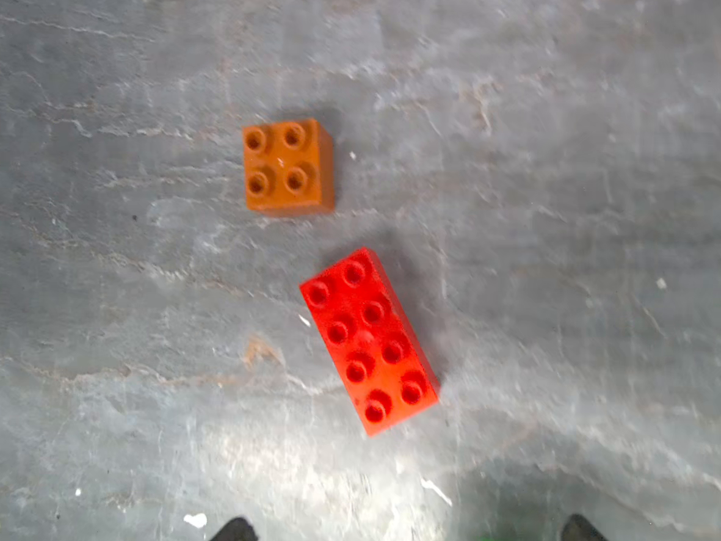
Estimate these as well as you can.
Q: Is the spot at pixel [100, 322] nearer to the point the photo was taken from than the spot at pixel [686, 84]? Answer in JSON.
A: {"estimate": false}
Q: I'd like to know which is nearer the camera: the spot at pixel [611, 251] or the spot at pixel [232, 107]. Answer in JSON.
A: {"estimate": "spot at pixel [611, 251]"}
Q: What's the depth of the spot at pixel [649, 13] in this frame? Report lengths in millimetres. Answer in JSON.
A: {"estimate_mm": 157}
